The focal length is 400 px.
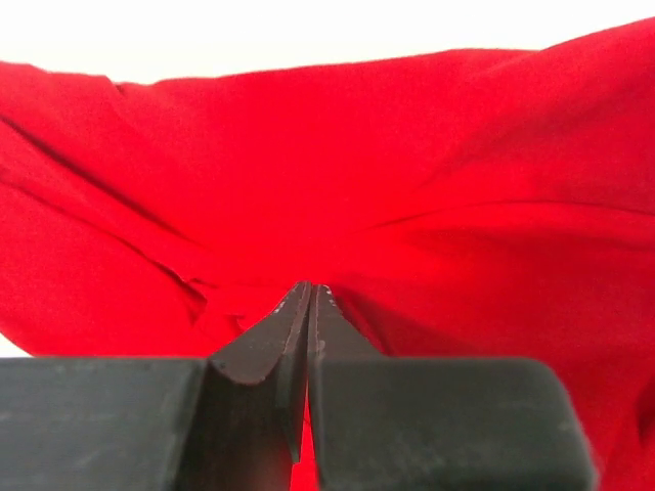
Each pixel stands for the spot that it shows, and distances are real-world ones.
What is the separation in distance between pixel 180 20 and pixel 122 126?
0.061m

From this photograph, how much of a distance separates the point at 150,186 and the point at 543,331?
18.4cm

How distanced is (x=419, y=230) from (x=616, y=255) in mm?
63

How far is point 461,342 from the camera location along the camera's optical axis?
150 millimetres

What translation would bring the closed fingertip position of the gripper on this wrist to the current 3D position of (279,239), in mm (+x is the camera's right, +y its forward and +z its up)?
(-15, 26, 22)

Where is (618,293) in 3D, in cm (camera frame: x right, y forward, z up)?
(9.5, 12.9, -1.3)

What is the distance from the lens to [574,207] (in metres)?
0.127

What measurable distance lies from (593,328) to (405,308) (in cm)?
6.3

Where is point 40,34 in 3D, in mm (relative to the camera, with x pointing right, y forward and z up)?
(-185, 255, 140)

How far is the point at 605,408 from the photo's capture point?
0.133 metres

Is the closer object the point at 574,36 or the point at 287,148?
the point at 574,36

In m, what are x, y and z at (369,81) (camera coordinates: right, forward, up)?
(0.016, 0.151, 0.064)

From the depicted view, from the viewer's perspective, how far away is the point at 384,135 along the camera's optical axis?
0.492 feet

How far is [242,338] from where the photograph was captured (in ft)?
0.309

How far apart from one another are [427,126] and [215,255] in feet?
0.359

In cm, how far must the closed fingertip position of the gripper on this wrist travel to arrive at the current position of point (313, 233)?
3.0

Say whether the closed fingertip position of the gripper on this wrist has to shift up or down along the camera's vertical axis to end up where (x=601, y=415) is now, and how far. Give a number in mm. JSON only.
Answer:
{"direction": "down", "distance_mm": 39}

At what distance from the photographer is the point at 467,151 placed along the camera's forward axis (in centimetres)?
13.4

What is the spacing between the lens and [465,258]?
0.145m

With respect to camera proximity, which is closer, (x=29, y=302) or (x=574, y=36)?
(x=574, y=36)

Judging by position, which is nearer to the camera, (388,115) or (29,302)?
(388,115)

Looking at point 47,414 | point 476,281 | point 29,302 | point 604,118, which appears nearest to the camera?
point 47,414

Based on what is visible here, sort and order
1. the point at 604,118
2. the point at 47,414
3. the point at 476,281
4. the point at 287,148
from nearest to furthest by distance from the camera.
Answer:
the point at 47,414
the point at 604,118
the point at 476,281
the point at 287,148

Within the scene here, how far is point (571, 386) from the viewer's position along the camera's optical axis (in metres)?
0.137

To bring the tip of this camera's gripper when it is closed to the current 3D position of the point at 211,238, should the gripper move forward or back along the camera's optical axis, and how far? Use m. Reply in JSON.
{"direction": "forward", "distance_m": 0.040}

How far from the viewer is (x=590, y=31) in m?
0.126

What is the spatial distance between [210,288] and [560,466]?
0.582 ft
